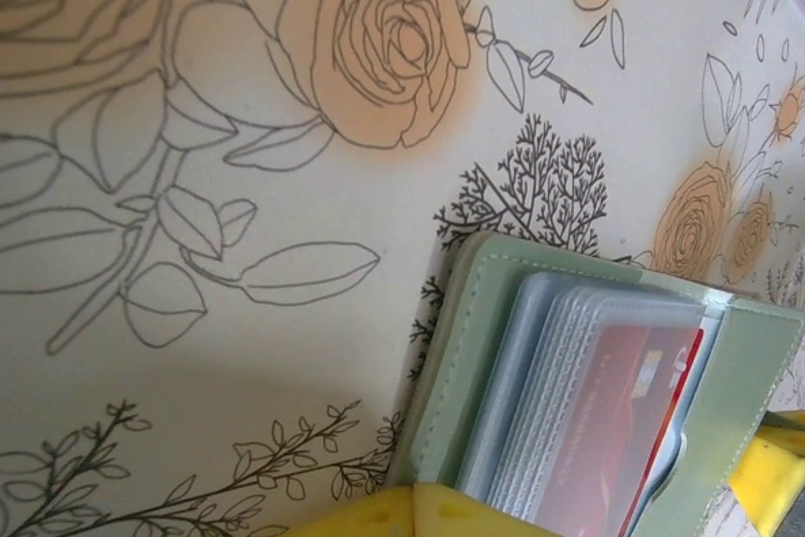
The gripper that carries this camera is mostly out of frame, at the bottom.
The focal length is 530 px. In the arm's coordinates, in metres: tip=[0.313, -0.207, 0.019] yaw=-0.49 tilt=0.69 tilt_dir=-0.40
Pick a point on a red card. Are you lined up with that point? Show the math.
Red card: at (622, 415)
Going straight down, the gripper lands at: (398, 497)
Error right in the image ~ 0.044 m
Error up in the image ~ 0.007 m
Image right, in the arm's axes = (cos(yaw), sin(yaw)) = (cos(-0.49), sin(-0.49)) = (0.882, -0.471)
Image up, in the arm's axes = (-sin(yaw), cos(yaw)) = (0.471, 0.882)
Move = error right * image right + error up * image up = 0.044 * (0.882, -0.471) + 0.007 * (0.471, 0.882) = (0.042, -0.015) m
Target = tip + move = (0.313, -0.207) + (0.042, -0.015) = (0.355, -0.222) m
Distance to move = sqrt(0.042**2 + (-0.015)**2) = 0.045 m
Lined up (within 0.02 m)? 0.045 >= 0.02, so no
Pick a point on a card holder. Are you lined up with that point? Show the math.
Card holder: at (756, 355)
Going straight down, the gripper lands at: (398, 497)
Error right in the image ~ 0.130 m
Error up in the image ~ -0.009 m (as if seen from straight overhead; perspective puts the point's pixel above the landing spot)
Image right, in the arm's axes = (cos(yaw), sin(yaw)) = (cos(-0.49), sin(-0.49)) = (0.882, -0.471)
Image up, in the arm's axes = (-sin(yaw), cos(yaw)) = (0.471, 0.882)
Move = error right * image right + error up * image up = 0.130 * (0.882, -0.471) + (-0.009) * (0.471, 0.882) = (0.110, -0.069) m
Target = tip + move = (0.313, -0.207) + (0.110, -0.069) = (0.423, -0.276) m
Distance to move = sqrt(0.110**2 + (-0.069)**2) = 0.130 m
Lined up (within 0.02 m)? 0.130 >= 0.02, so no
